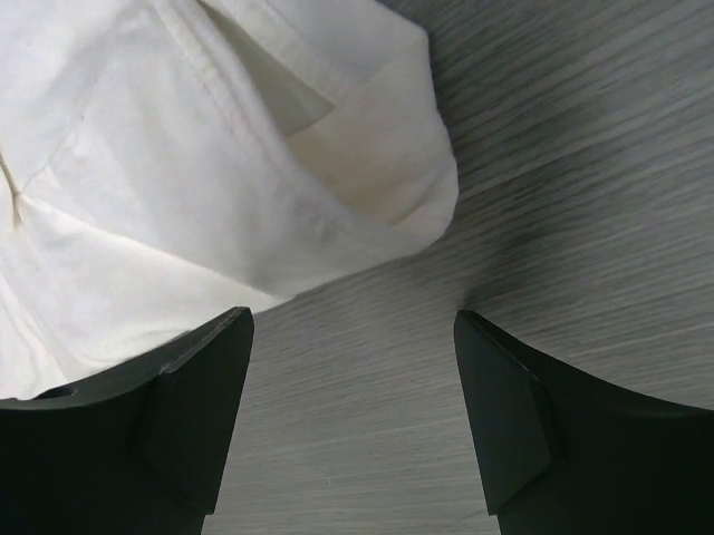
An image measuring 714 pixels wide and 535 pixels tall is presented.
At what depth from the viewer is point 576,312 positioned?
13.8 cm

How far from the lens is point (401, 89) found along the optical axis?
4.82 inches

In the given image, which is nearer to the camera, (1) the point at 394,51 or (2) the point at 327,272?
(1) the point at 394,51

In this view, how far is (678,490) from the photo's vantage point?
51mm

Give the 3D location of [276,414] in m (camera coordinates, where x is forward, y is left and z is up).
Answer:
(0.216, 0.041, -0.073)

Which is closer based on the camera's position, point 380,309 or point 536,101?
point 536,101

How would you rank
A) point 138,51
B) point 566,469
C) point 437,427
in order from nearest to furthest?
point 566,469
point 138,51
point 437,427

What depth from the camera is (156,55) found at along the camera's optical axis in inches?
5.37

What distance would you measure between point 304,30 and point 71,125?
9.9cm

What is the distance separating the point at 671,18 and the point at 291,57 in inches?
3.77

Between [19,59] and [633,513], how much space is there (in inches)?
8.85

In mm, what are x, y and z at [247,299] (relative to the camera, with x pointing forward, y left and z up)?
(171, 44, -13)

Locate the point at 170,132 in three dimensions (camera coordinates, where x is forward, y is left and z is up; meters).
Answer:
(0.146, 0.063, 0.045)

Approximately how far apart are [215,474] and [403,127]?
10.8 cm

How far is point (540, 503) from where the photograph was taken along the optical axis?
0.081 meters

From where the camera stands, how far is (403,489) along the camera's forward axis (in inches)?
8.21

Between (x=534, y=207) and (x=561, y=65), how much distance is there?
0.126ft

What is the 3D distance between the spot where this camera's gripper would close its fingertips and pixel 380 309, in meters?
0.019

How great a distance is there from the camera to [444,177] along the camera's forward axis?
0.128 meters

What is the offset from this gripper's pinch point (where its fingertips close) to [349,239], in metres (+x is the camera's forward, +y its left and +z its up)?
(-0.009, 0.000, 0.027)

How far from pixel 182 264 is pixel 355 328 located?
2.87 inches

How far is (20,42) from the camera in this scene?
160mm

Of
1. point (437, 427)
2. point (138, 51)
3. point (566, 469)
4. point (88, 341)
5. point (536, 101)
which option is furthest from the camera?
point (88, 341)

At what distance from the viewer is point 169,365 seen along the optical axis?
9.2 centimetres

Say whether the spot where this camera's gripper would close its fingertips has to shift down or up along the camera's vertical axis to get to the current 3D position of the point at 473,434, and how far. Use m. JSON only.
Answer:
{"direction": "down", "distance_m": 0.031}

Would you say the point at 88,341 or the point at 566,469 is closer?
the point at 566,469

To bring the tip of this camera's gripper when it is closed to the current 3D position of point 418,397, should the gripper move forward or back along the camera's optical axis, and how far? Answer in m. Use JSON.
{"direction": "forward", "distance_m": 0.029}
